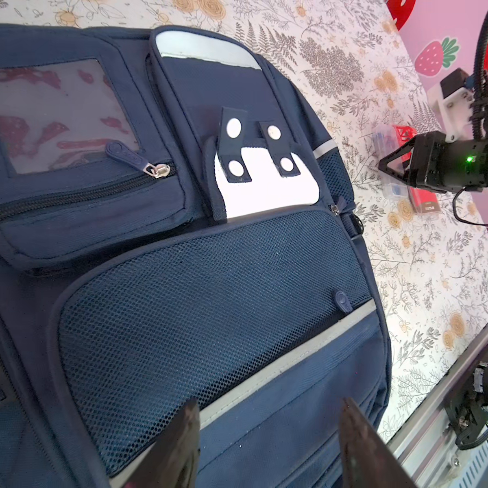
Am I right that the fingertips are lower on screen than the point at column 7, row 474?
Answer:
No
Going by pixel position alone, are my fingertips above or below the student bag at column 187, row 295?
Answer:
Below
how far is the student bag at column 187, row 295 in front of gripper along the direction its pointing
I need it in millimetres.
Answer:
85 mm
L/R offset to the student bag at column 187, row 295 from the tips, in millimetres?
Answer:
Left: 52 mm
